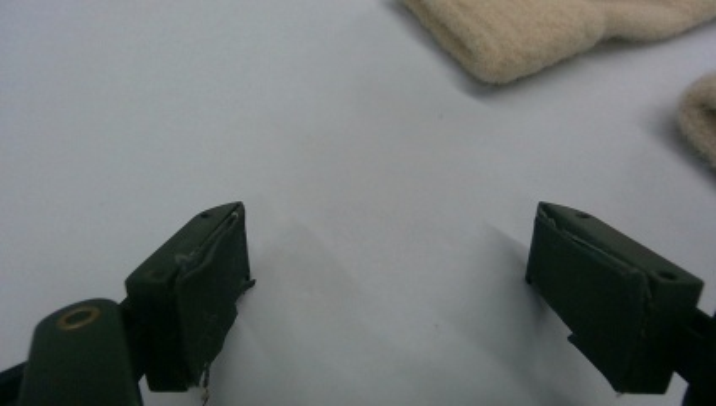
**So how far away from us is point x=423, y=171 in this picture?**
Depth: 12.2 cm.

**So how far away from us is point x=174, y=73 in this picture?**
Depth: 14.4 cm.

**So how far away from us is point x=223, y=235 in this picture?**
Depth: 7.7 cm.

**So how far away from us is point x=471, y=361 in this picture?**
Depth: 9.5 cm.

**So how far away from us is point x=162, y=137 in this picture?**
Depth: 12.9 cm.

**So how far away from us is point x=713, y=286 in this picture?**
Depth: 10.3 cm.

